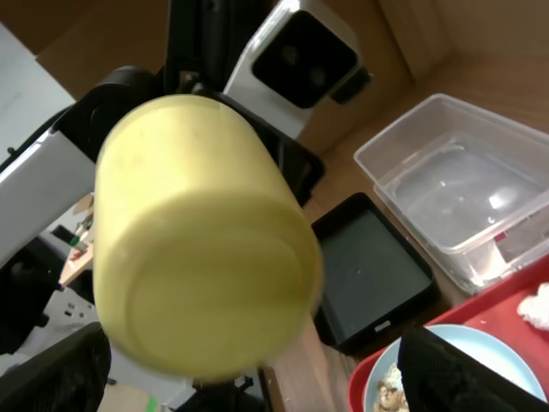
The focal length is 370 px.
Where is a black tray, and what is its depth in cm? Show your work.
Pixel: (381, 290)
Opposite edges: (322, 300), (405, 238)
Apparent size = sqrt((405 - 322)^2 + (300 - 238)^2) = 104 px
True size ≈ 17.1 cm
Depth = focal length * true size / apparent size = 370 * 17.1 / 104 = 60.8 cm
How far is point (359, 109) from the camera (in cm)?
93.6
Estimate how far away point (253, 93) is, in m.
0.193
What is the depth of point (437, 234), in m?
0.570
